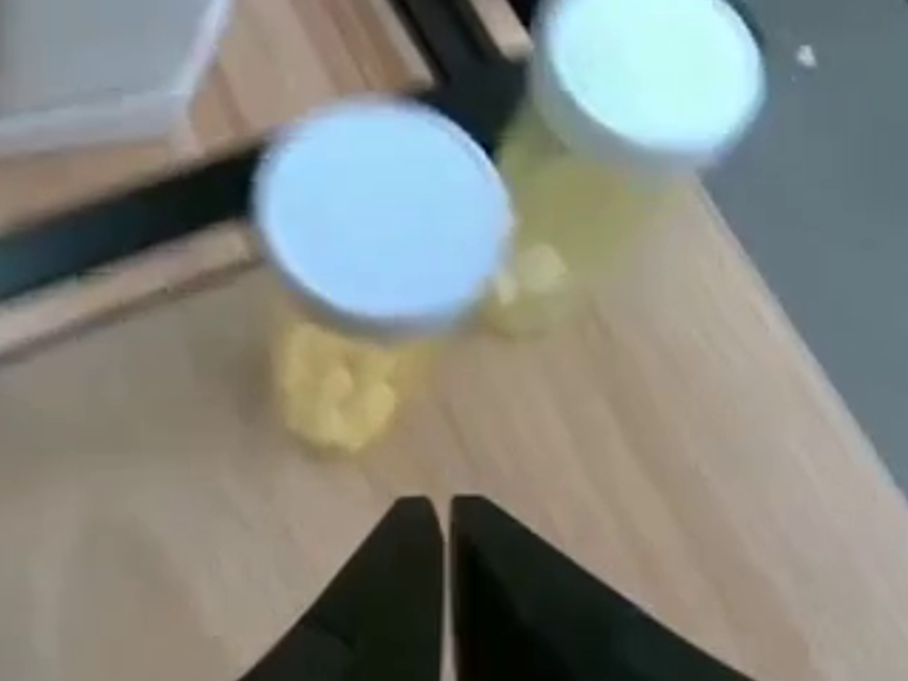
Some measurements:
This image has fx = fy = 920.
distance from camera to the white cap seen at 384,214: 3.9 inches
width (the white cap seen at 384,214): 1.1 inches
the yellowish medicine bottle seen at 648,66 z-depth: 4.2 inches
